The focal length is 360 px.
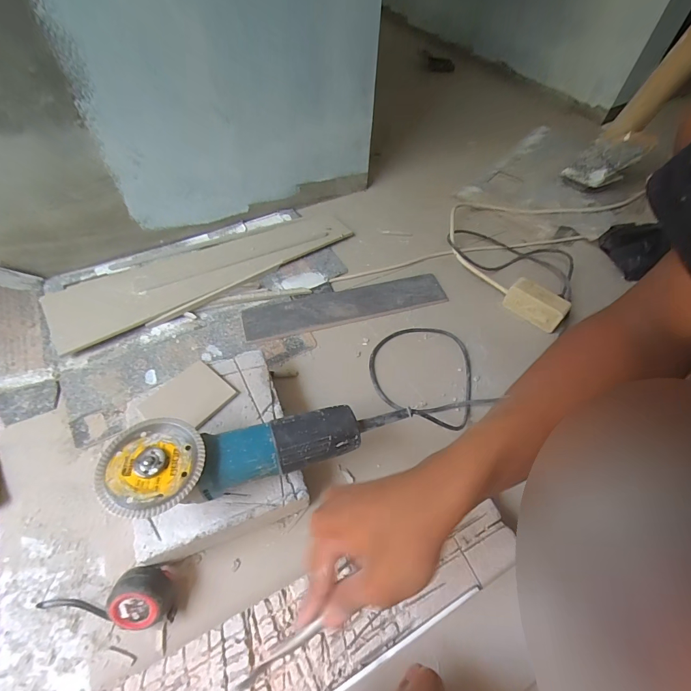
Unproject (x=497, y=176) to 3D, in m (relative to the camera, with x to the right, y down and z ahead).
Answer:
(0.414, -0.460, 0.991)

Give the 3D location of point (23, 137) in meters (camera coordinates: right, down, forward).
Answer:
(-0.456, -0.295, 0.517)

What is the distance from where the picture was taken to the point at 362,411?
59.2 cm

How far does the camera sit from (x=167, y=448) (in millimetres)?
373

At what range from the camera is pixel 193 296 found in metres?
0.664

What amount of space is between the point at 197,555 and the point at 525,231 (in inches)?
35.61

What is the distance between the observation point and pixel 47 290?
661 mm

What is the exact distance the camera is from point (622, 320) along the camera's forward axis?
0.317m

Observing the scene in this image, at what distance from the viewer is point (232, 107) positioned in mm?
601

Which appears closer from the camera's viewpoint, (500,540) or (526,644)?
(526,644)

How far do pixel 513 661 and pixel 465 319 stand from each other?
50.2cm

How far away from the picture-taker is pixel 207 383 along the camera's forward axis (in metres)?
0.503

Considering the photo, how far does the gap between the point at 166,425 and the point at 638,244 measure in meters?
0.967

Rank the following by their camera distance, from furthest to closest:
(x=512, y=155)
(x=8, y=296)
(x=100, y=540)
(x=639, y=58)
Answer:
1. (x=639, y=58)
2. (x=512, y=155)
3. (x=8, y=296)
4. (x=100, y=540)

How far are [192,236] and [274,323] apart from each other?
0.925 feet

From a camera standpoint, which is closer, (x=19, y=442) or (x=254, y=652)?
(x=254, y=652)

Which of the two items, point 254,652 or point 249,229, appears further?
point 249,229

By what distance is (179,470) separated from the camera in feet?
1.193

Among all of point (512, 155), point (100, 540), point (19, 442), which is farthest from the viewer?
point (512, 155)

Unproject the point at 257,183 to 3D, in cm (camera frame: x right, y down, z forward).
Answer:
(-18.1, -33.1, 74.5)

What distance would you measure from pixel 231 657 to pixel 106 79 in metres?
0.722

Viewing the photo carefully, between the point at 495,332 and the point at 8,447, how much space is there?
790mm

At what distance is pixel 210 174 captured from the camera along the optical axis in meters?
0.682
